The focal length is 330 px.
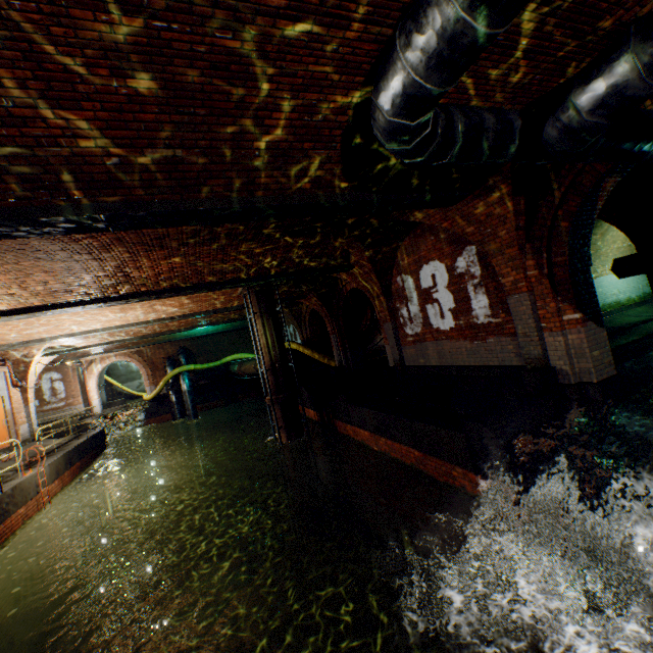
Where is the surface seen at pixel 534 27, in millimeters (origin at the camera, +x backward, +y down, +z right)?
(-3189, -2925, 2028)

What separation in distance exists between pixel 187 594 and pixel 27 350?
12.3 meters

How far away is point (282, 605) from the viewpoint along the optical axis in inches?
383

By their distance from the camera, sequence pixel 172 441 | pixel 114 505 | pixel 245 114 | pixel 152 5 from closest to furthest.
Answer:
pixel 152 5, pixel 245 114, pixel 114 505, pixel 172 441

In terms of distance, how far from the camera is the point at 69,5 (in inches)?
85.0

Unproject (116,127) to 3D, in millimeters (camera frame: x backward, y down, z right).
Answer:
(-3137, -1916, -2014)

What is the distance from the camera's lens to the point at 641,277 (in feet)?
55.5

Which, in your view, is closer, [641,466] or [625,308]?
[641,466]

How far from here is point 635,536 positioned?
392 cm

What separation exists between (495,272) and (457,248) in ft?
4.05

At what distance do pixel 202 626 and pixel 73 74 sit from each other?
13.2 meters

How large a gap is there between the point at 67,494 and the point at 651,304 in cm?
2787

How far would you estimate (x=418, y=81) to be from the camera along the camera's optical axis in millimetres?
2590

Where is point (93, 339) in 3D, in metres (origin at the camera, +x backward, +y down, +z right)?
(-15.75, 0.62, -11.25)

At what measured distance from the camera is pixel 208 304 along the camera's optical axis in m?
13.2

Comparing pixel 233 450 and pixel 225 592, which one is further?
pixel 233 450

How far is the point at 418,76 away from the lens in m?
2.56

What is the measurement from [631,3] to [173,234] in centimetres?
656

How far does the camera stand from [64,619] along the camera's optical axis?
10102 millimetres

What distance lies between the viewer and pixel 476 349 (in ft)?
26.9

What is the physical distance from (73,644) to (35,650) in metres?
0.92

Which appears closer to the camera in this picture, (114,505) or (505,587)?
(505,587)

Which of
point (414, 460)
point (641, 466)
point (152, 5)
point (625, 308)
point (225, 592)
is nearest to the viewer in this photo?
point (152, 5)
